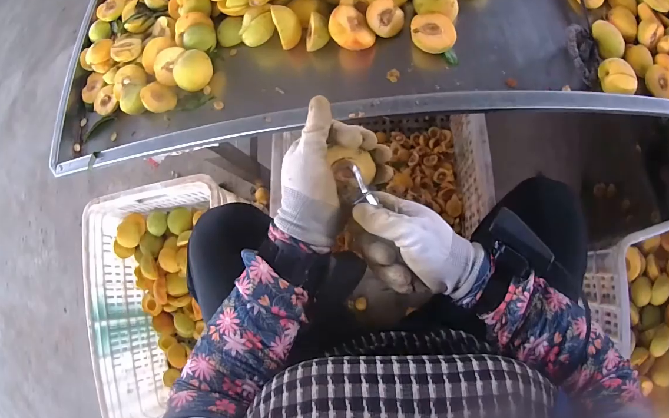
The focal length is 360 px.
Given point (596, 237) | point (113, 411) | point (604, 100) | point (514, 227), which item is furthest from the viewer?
point (596, 237)

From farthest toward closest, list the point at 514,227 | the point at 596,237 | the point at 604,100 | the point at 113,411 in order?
the point at 596,237 > the point at 113,411 > the point at 604,100 > the point at 514,227

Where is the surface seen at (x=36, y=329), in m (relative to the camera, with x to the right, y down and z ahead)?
(-1.117, 0.441, 0.962)

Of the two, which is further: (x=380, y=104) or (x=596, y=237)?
(x=596, y=237)

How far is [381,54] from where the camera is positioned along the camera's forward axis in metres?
0.48

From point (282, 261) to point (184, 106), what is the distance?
0.33 meters

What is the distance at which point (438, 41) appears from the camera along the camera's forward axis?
1.373 ft

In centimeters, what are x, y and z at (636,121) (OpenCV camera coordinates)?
(81.3, -24.5, 69.9)

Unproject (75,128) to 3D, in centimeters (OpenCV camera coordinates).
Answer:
(-47.1, -15.5, 52.9)

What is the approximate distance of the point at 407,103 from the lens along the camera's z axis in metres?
0.39

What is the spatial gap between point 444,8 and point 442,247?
33.0 cm

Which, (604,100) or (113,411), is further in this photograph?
(113,411)

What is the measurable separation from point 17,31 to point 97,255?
70.40 inches

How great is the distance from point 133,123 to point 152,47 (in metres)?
0.13

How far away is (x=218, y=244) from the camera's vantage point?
0.42 metres

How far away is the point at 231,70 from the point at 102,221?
0.48 metres

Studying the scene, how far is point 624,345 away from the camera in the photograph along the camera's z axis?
1.438ft

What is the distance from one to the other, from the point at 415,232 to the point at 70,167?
534 mm

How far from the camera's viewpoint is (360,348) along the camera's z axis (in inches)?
15.61

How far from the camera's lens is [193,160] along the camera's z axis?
980mm

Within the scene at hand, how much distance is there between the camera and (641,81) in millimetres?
379

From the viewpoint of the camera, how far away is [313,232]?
1.087 feet
